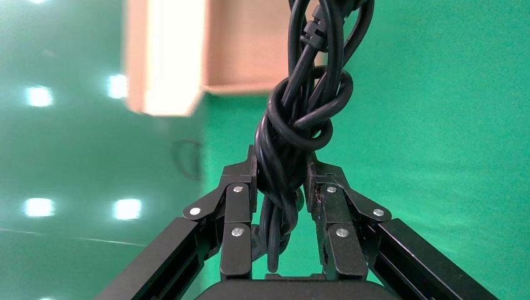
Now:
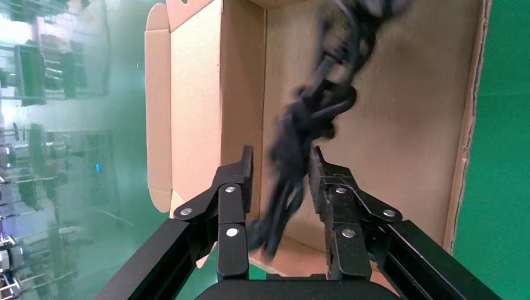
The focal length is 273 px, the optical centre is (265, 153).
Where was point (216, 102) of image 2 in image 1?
[207, 18]
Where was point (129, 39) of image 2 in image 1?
out of view
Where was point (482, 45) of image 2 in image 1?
out of view
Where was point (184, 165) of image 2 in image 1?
[172, 75]
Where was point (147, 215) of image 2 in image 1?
[128, 132]
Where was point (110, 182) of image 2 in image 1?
[83, 118]
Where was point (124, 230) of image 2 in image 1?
[99, 156]
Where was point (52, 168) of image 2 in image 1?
out of view
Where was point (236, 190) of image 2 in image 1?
on the gripper
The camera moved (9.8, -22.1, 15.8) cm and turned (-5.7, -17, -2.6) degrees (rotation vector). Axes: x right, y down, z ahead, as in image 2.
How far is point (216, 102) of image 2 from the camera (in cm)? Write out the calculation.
In image 1: (207, 18)
Lens distortion: small
Corrected for the turn = (207, 18) rotated by (5.7, 17, 2.6) degrees = (295, -16)
Parallax in y = -16 - 102 = -118 px
Pixels from centre = -16 - 153 = -169 px
Depth = (focal length * move down - pixels from centre * move ahead) / parallax = (273 * (-22.1) - (-169) * 15.8) / (-118) = (-6033.3 - (-2670.2)) / (-118) = -3363.1 / (-118) = 28.5 cm
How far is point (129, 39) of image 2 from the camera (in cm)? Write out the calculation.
In image 1: out of view, so can't triangulate
Depth ~ 44.9 cm
